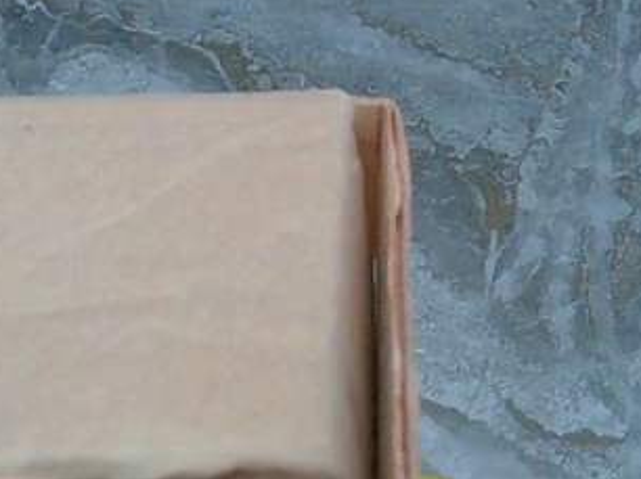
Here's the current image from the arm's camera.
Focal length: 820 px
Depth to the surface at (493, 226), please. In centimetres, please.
27.7
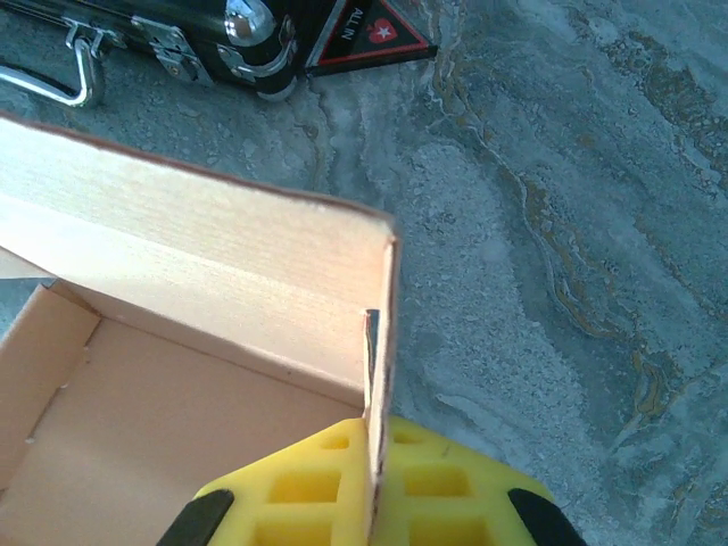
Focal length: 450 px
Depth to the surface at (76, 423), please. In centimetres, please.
19.9
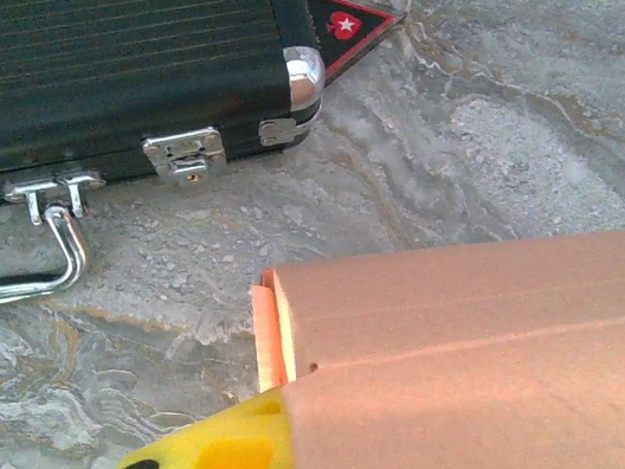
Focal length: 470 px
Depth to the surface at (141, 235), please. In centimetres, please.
19.8
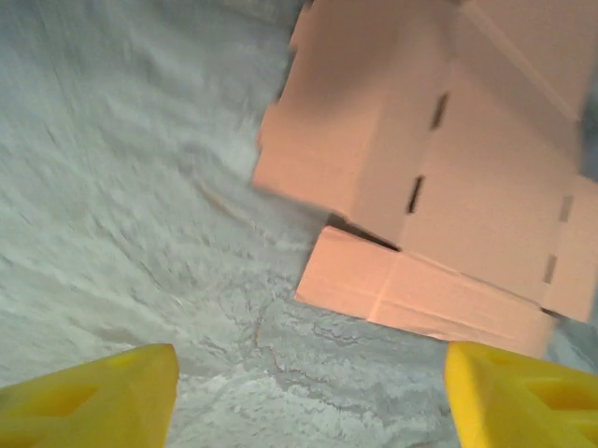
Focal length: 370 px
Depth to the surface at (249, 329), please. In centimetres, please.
14.8
